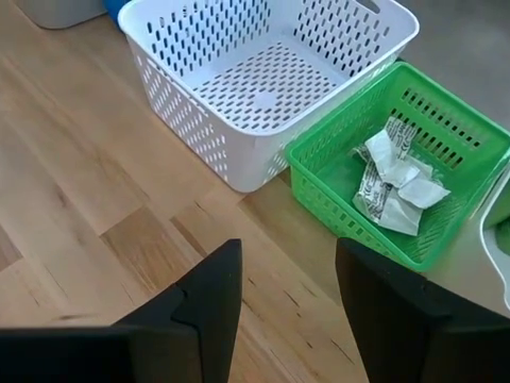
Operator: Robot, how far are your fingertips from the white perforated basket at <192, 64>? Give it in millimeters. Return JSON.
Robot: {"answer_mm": 255}
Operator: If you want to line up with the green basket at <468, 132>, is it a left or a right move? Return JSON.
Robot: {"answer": "right"}
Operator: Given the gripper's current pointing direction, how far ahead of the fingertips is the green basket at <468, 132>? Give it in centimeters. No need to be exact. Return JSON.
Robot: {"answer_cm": 18}
